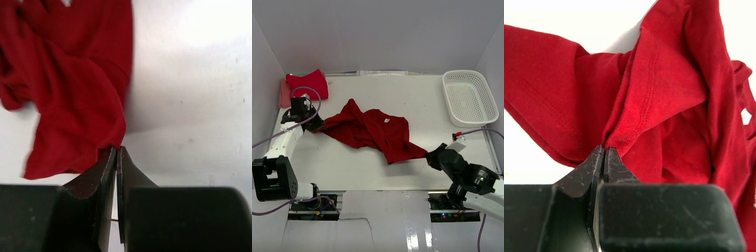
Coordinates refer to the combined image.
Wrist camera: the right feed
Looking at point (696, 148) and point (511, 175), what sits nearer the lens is point (511, 175).
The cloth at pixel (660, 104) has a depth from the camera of 19.5 centimetres.
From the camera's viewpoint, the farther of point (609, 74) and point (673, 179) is point (673, 179).
